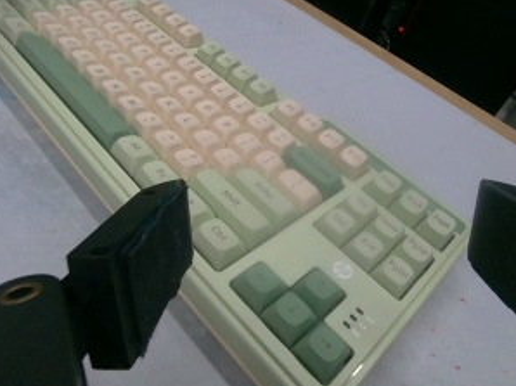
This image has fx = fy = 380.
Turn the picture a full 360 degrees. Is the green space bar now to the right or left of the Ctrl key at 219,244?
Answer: left
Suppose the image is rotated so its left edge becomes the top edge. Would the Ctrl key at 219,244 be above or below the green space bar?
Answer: below
